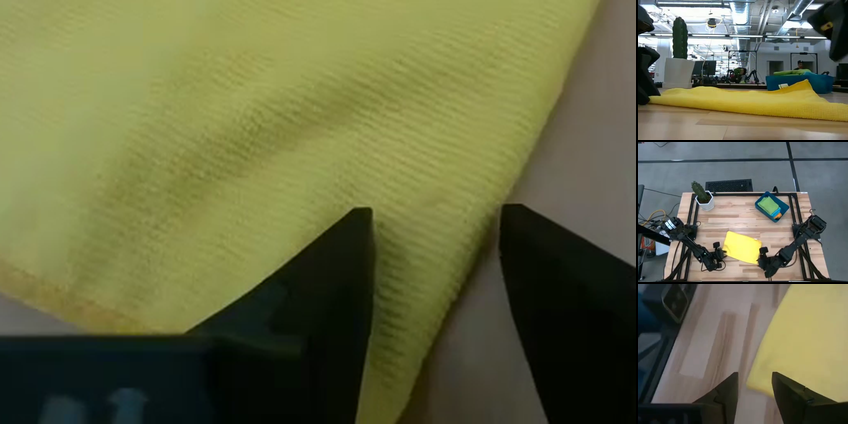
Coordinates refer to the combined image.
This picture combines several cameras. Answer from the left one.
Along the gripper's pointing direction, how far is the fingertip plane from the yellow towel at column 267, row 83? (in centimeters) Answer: 2.7 cm
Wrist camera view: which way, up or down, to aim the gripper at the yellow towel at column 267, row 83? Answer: Up
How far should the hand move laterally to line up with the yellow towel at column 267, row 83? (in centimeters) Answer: Left 3.8 cm
